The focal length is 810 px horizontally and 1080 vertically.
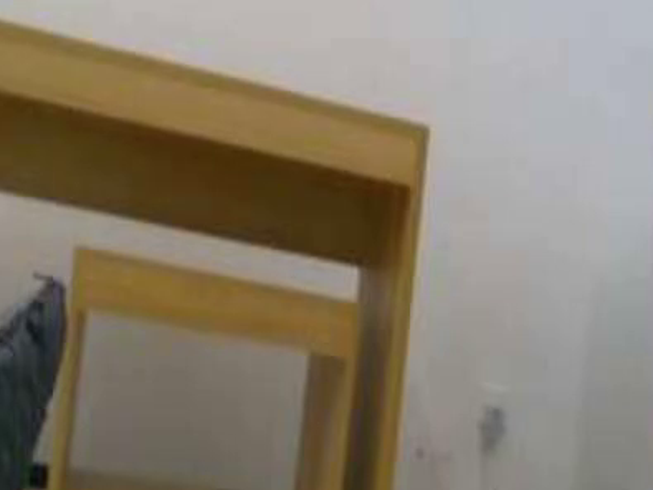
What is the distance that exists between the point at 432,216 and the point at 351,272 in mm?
280

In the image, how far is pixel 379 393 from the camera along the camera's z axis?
1755 mm

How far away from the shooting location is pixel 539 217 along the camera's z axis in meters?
2.525

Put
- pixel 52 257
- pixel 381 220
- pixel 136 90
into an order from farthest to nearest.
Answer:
pixel 52 257, pixel 381 220, pixel 136 90

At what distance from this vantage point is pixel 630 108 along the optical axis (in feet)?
8.585

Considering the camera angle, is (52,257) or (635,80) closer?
(52,257)

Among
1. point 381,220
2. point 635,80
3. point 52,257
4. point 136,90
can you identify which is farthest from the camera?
point 635,80

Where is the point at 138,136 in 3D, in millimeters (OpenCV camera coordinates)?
(-433, -183, 1852)

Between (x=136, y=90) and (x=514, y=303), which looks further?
(x=514, y=303)

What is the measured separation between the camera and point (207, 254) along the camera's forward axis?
7.593 ft

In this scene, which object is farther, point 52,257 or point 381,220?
point 52,257

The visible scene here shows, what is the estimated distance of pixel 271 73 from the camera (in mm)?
2351

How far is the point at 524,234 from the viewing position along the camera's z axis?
2509 mm

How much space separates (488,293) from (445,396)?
0.275 metres

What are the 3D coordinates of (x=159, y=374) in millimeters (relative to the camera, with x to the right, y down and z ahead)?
(-473, 279, 2248)

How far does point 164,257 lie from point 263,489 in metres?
0.576

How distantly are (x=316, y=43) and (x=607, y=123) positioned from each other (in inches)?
38.22

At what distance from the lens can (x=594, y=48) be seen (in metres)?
2.596

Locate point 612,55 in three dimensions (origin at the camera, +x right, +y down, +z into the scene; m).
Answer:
(0.925, -0.456, 2.611)

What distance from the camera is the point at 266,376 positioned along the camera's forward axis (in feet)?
7.612

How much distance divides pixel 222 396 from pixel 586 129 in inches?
51.74

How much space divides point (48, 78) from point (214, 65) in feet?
2.517

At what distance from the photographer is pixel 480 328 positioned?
2.461 meters
